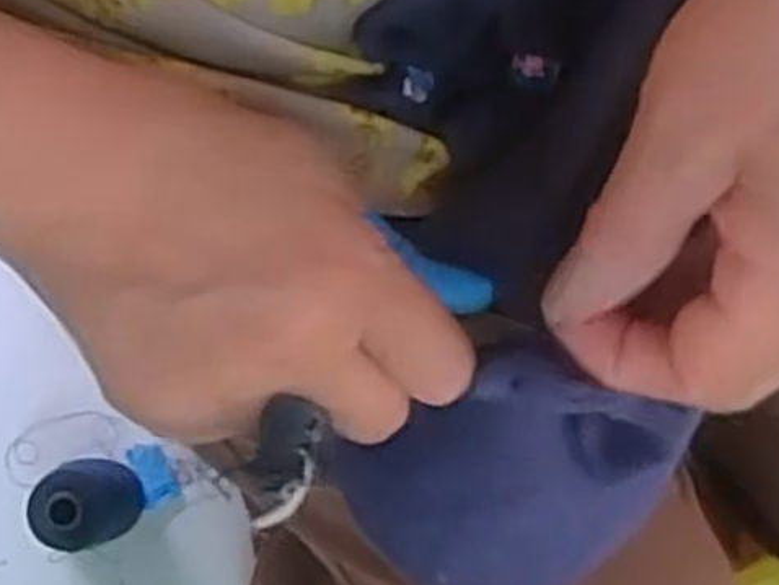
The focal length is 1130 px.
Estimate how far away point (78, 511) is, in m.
0.73
